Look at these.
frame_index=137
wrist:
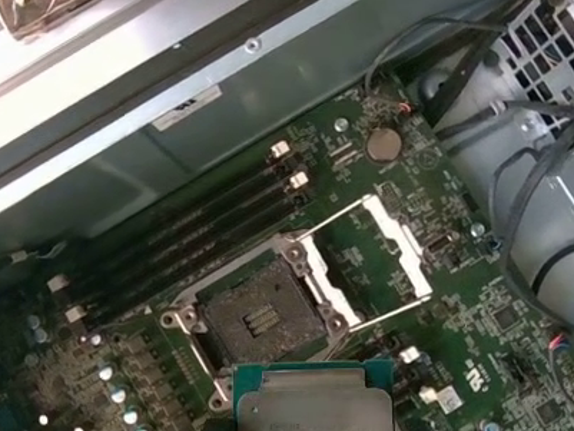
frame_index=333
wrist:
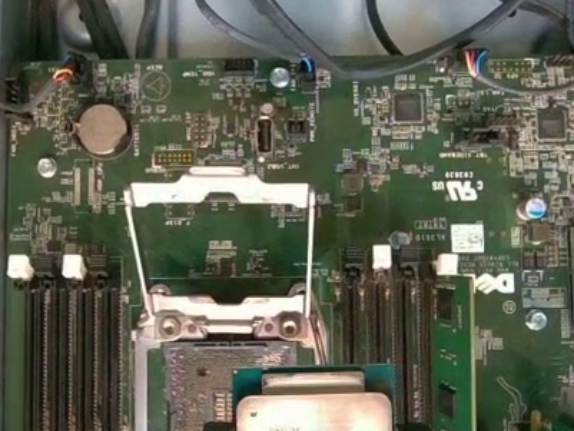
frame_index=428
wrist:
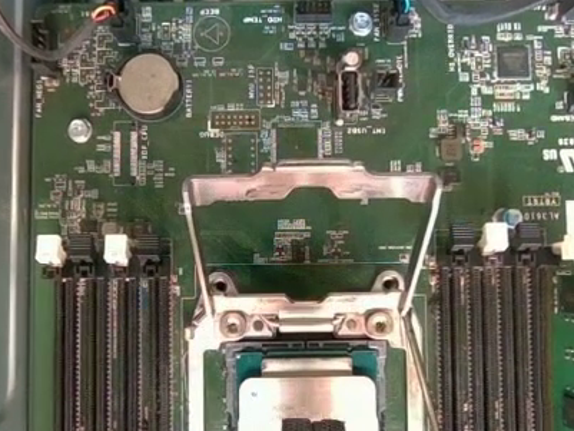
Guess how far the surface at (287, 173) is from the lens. Roughly 18.6cm.
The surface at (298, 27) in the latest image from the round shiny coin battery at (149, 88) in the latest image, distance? The distance is about 5.4cm.
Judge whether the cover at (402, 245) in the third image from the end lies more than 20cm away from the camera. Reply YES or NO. YES
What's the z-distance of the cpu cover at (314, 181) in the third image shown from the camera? 18.5cm from the camera.
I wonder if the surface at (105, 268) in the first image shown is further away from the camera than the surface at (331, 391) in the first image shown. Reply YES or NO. YES
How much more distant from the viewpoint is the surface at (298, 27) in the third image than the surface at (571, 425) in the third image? Estimated 2.5cm.
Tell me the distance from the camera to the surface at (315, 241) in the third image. 18.7cm, roughly.
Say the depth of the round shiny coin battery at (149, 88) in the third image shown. I'd estimate 18.4cm.
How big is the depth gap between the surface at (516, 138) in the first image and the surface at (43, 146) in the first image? Around 16.5cm, I think.
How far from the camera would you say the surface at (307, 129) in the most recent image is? The depth is 19.0cm.
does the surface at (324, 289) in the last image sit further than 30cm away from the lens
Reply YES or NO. NO
